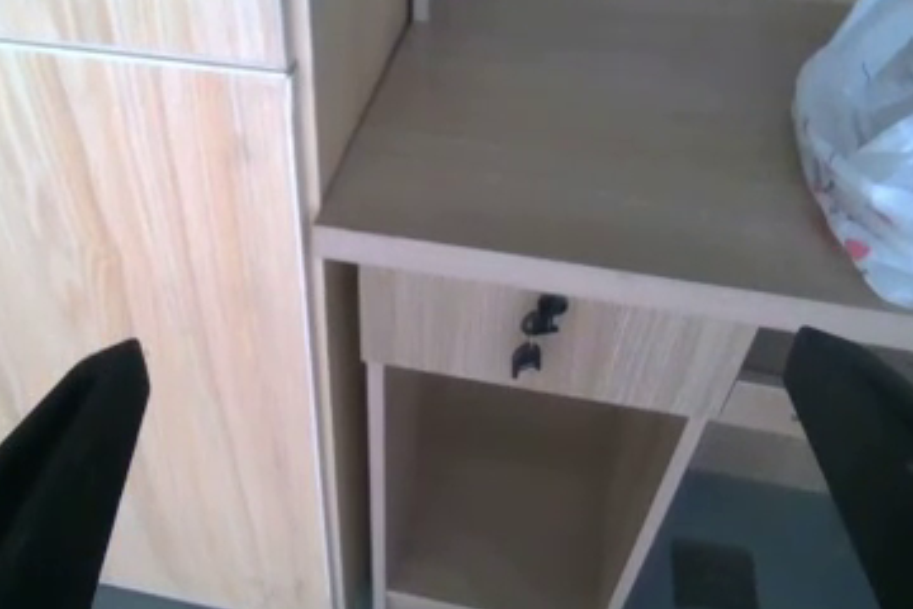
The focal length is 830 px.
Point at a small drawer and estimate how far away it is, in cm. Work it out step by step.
Location: (630, 356)
Edges: (365, 313), (735, 373)
Size in the image = √((735 - 365)² + (373 - 313)²) = 375 px
True size ≈ 28.6 cm
Depth = focal length · true size / size in the image = 830 · 28.6 / 375 = 63.3 cm
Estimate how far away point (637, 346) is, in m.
0.624
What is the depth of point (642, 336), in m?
0.615
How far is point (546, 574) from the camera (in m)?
1.045
